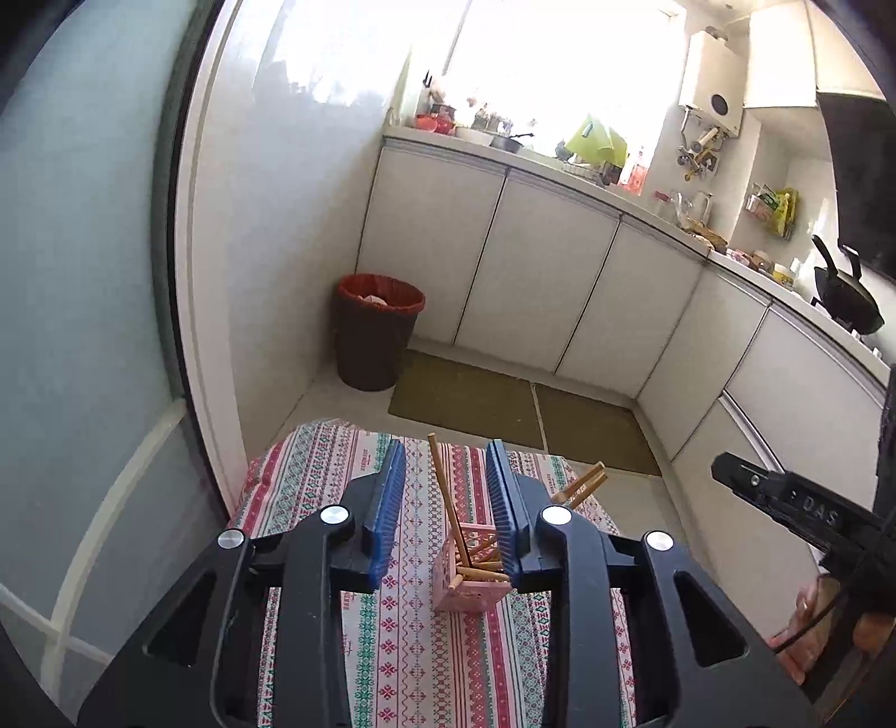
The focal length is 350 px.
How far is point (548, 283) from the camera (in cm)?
110.7
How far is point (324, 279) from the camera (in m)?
0.871
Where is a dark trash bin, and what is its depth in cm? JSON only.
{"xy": [371, 332], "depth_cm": 93.9}
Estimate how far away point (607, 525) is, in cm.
50.6
